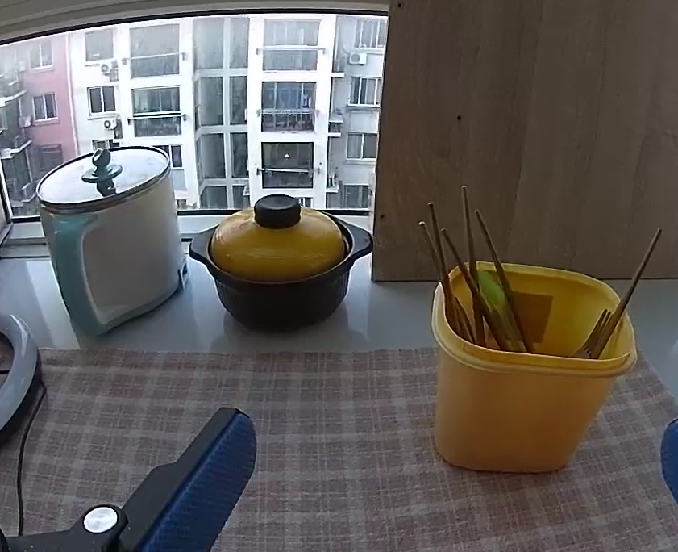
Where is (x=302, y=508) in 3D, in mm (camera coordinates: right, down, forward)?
(-35, 176, 353)

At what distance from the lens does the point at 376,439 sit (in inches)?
16.15

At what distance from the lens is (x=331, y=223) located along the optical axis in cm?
55.5

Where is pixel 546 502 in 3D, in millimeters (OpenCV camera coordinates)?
(158, 184, 344)

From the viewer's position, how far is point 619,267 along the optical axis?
0.616 meters

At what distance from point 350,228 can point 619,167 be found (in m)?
0.352

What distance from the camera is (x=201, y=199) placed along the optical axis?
70.6cm

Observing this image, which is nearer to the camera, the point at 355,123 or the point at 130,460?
the point at 130,460

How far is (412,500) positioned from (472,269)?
18.9 cm

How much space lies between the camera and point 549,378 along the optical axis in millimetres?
294

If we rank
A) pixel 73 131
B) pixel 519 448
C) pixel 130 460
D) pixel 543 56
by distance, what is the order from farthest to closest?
pixel 73 131
pixel 543 56
pixel 130 460
pixel 519 448

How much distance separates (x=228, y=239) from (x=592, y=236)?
457 millimetres

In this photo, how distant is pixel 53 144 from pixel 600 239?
2.631ft

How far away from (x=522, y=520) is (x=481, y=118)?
0.420 metres

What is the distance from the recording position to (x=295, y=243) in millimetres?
502

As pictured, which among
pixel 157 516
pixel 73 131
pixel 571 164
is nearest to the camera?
pixel 157 516

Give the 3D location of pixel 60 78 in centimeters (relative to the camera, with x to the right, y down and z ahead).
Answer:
(-41.5, -27.0, 59.2)

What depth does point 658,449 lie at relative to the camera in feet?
1.221

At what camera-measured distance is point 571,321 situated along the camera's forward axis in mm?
385

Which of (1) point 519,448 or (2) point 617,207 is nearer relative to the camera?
(1) point 519,448

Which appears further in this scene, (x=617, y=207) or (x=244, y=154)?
(x=244, y=154)

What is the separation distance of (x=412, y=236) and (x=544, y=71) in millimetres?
252

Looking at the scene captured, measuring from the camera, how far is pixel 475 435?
1.142ft
